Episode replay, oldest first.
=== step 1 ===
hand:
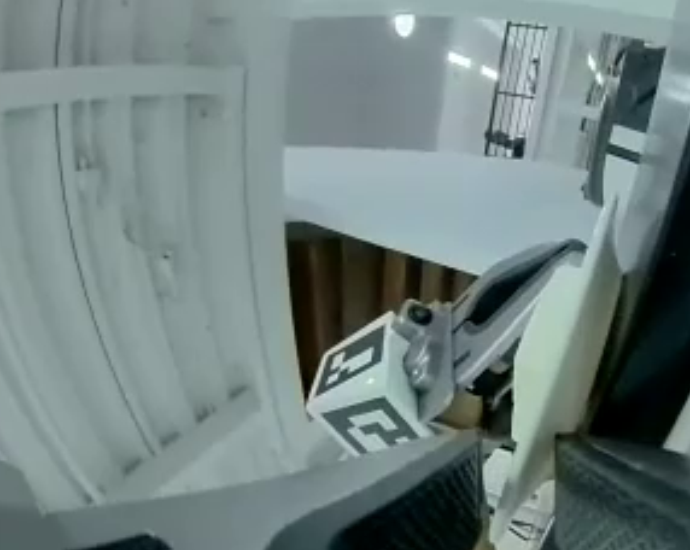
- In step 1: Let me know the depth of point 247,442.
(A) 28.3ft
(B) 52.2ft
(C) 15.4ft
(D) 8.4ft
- (D)
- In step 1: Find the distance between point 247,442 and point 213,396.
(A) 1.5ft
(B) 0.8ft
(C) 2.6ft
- (A)
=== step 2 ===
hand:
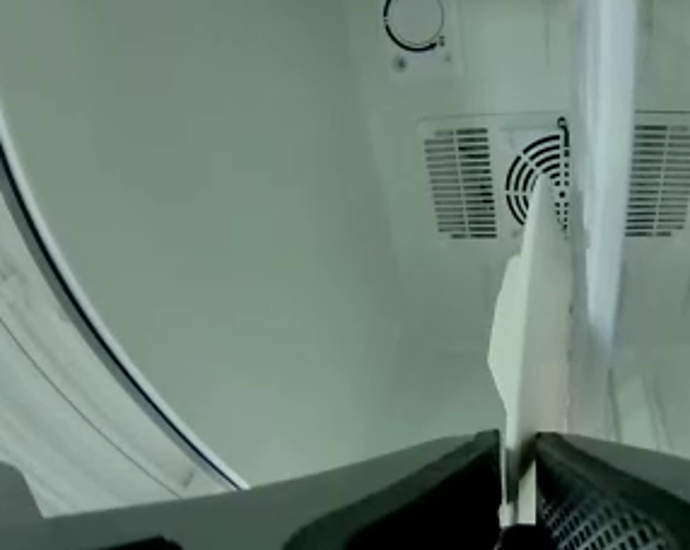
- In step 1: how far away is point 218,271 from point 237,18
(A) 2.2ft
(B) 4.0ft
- (B)
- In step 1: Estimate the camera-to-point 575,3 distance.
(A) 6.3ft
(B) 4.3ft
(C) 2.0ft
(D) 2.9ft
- (C)
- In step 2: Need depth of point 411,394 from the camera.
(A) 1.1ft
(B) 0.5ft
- (A)
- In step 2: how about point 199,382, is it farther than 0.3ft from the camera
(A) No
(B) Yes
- (B)
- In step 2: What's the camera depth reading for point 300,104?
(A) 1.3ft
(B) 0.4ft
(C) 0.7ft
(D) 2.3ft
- (C)
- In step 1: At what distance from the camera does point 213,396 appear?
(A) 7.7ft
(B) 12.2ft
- (A)
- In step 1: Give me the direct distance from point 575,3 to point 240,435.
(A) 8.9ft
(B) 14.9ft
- (A)
